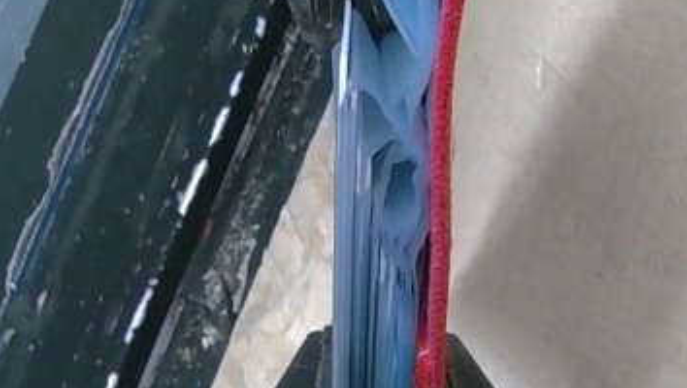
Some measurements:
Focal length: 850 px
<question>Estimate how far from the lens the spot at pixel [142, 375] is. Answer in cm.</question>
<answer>Roughly 28.4 centimetres.</answer>
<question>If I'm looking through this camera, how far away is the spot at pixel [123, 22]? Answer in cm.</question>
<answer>Roughly 31.0 centimetres.</answer>
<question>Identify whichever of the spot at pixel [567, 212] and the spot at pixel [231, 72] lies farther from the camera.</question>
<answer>The spot at pixel [231, 72].</answer>
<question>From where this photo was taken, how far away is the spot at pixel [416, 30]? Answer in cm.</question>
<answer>Roughly 8.6 centimetres.</answer>
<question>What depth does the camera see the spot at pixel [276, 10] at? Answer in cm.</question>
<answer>Roughly 27.8 centimetres.</answer>
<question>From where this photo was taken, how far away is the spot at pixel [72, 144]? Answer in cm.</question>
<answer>Roughly 31.4 centimetres.</answer>
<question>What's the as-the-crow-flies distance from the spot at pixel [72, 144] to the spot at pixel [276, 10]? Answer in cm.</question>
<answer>Roughly 9.4 centimetres.</answer>
